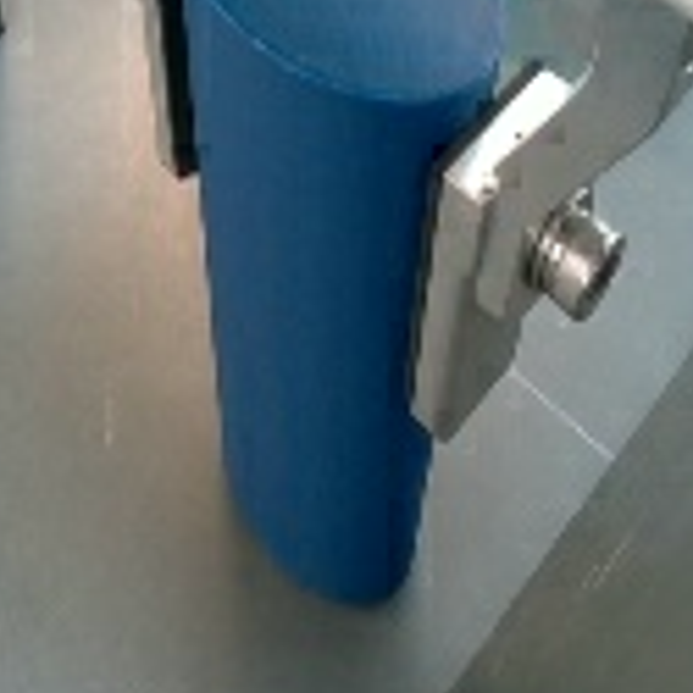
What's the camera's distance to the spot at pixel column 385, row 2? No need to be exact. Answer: About 5 inches
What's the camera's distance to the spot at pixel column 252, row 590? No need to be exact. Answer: About 7 inches
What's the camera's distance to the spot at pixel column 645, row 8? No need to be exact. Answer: About 4 inches
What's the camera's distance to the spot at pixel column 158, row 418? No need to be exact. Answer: About 8 inches
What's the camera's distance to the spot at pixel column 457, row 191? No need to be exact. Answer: About 4 inches
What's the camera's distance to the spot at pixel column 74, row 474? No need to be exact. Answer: About 8 inches
